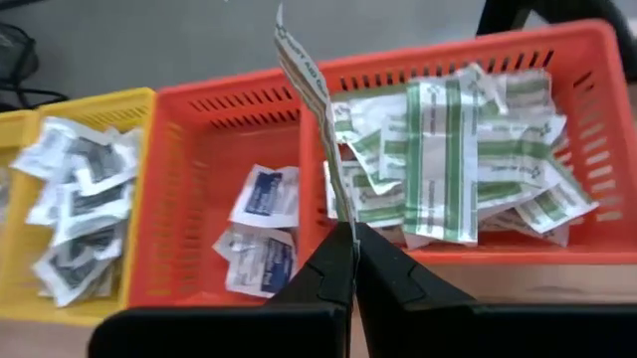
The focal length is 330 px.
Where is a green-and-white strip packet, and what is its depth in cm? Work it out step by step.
Position in the image: (564, 202)
Opposite edges: (530, 226), (575, 180)
Size in the image = √((575 − 530)² + (226 − 180)²) = 64 px
Physical size ≈ 3.2 cm
Distance from the camera = focal length × physical size ÷ size in the image = 330 × 3.2 ÷ 64 = 16.5 cm
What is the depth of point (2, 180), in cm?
30.6
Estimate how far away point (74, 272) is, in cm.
22.9
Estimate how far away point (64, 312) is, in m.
0.203
